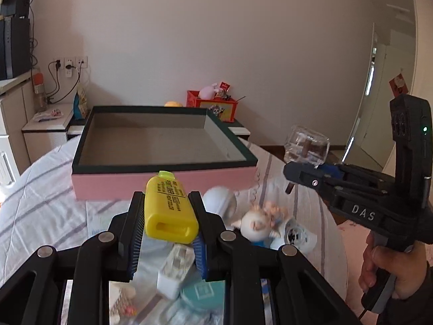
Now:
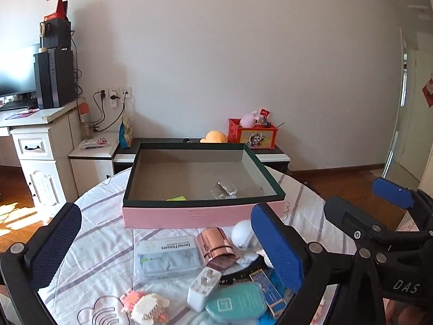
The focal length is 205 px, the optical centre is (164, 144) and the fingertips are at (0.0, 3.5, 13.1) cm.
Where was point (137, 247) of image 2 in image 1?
[90, 223]
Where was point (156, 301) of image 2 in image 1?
[120, 291]
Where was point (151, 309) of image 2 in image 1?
[114, 301]
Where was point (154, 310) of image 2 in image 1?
[119, 303]
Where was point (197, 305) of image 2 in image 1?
[170, 292]
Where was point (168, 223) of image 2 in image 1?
[125, 193]
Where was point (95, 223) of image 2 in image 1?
[43, 197]
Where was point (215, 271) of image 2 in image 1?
[188, 250]
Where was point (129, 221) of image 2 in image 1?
[81, 192]
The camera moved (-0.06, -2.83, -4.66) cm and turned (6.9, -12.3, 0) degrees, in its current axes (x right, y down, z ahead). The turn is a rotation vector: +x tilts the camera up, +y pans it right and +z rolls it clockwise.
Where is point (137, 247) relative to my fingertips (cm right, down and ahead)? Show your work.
In image 1: (90, 223)
Lens distortion: too large to triangulate
Depth: about 27.4 cm
Right of the camera: about -4.0 cm
Down from the camera: about 15.2 cm
Offset = (right, down, depth) - fingertips = (-4.0, 15.2, 27.4) - (0.0, 3.5, 13.1) = (-4.0, 11.7, 14.3) cm
Is that point where the fingertips would close? no
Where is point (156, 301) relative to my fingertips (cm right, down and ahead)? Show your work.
In image 1: (120, 291)
Lens distortion: too large to triangulate
Depth: about 18.2 cm
Right of the camera: about -0.9 cm
Down from the camera: about 17.6 cm
Offset = (right, down, depth) - fingertips = (-0.9, 17.6, 18.2) - (0.0, 3.5, 13.1) = (-0.9, 14.1, 5.1) cm
Is that point where the fingertips would close? no
